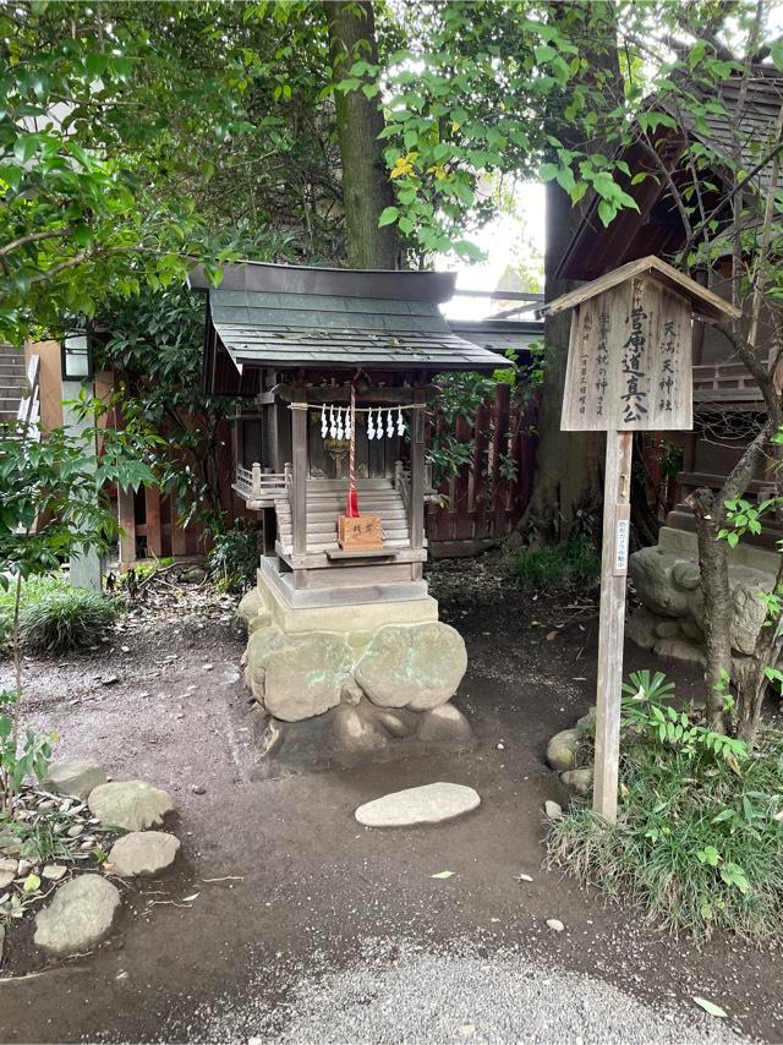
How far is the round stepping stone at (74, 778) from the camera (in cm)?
367.8
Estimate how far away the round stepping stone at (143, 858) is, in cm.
314.6
